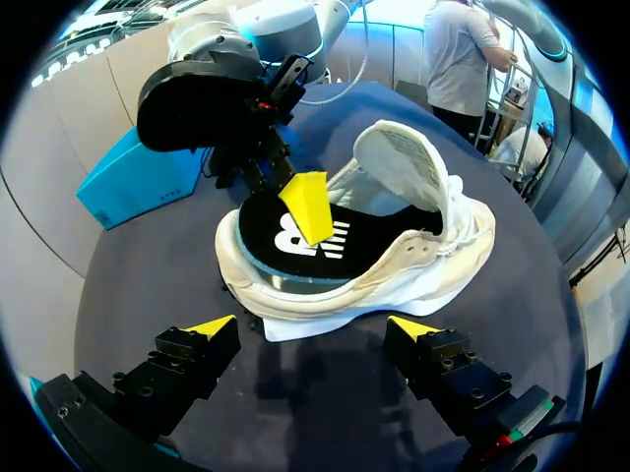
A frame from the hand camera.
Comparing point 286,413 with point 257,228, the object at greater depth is point 286,413.
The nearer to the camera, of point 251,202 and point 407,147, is point 407,147.
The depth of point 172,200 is 331 mm.
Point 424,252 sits 112 mm from the camera.
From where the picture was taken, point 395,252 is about 107 mm away.
